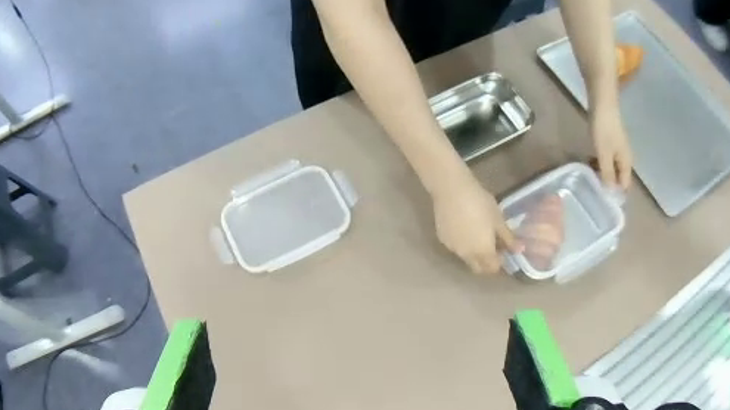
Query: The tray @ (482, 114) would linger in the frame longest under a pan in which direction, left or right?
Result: right
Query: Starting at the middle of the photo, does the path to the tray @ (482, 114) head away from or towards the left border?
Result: away from
